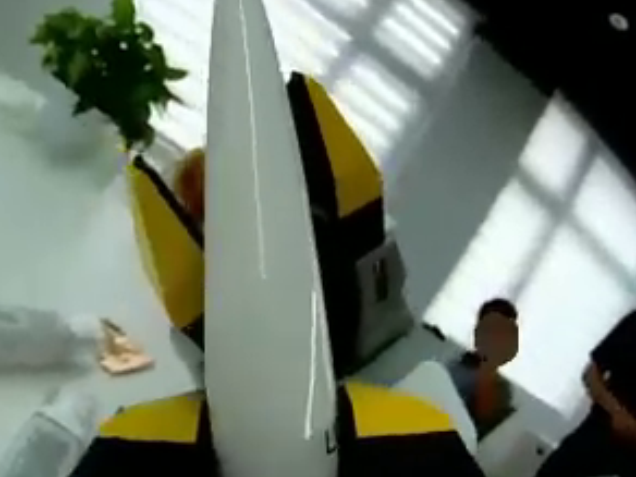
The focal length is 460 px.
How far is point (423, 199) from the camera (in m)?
2.559
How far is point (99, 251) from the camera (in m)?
0.538
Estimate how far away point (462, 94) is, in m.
2.594
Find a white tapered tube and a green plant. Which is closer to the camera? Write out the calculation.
White tapered tube: at (271, 386), depth ≈ 8.4 cm
Green plant: at (112, 59), depth ≈ 90.0 cm
Depths: 8.4 < 90.0
Answer: white tapered tube
